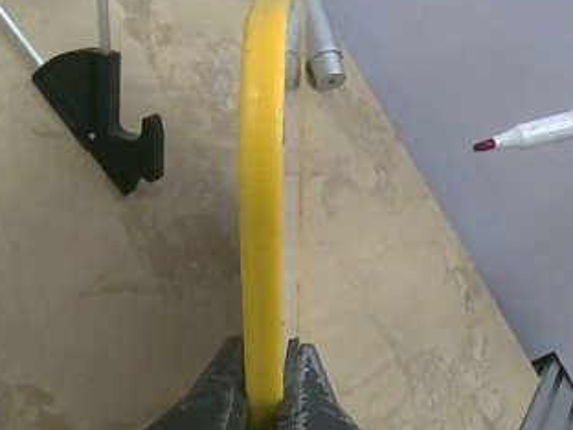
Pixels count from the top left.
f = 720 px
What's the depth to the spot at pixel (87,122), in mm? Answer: 344 millimeters from the camera.
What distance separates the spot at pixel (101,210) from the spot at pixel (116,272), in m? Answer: Best guess: 0.032 meters.
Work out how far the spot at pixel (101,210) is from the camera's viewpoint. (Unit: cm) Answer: That's 33.7 centimeters.
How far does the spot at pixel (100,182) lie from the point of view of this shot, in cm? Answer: About 34.5 centimeters from the camera.
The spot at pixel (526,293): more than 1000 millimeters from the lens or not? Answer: No.
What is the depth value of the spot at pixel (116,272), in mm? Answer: Close to 324 millimeters.
